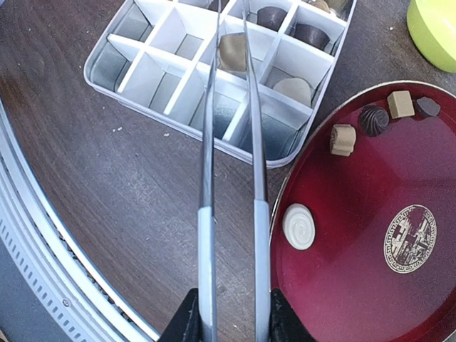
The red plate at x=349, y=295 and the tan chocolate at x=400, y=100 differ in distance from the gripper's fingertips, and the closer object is the red plate.
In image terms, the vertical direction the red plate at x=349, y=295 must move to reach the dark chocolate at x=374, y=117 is up.
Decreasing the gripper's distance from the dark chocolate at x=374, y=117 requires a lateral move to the right.
